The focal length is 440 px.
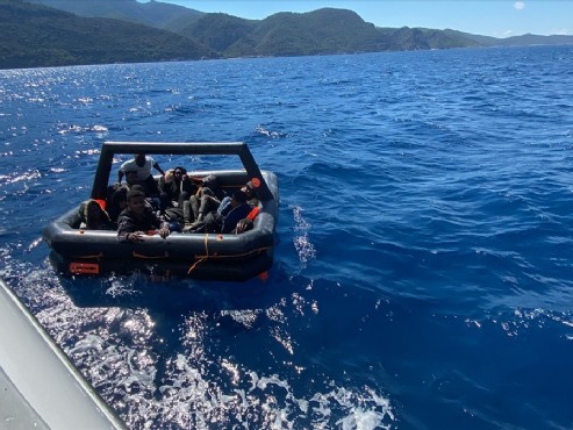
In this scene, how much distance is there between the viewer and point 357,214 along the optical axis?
10.2 meters

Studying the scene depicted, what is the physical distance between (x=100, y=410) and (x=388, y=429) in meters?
2.98

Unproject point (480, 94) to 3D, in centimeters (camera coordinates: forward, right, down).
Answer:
(3005, 1361, -843)

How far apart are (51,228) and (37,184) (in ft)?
23.2

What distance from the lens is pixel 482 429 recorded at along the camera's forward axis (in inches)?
174

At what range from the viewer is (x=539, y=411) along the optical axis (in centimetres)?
459

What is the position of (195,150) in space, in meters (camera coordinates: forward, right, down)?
(7.75, -1.59, -1.14)

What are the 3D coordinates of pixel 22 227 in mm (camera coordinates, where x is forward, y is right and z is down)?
(9918, -5871, 272)

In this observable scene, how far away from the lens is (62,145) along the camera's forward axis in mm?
19171

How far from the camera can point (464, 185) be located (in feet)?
37.9

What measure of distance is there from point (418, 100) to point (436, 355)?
85.6 feet

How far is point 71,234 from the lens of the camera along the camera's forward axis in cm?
707

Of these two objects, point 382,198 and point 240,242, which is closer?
point 240,242

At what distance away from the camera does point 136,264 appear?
7098 mm

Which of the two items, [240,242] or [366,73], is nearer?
[240,242]

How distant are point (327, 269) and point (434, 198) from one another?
452 centimetres

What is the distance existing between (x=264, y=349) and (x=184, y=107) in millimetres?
27192

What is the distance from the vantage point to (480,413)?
4607 mm

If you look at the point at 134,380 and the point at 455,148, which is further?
the point at 455,148

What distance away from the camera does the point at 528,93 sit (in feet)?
95.0

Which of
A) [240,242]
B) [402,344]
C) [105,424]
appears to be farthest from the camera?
[240,242]

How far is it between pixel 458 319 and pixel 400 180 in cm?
684

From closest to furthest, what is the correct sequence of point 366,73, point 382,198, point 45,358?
point 45,358 < point 382,198 < point 366,73
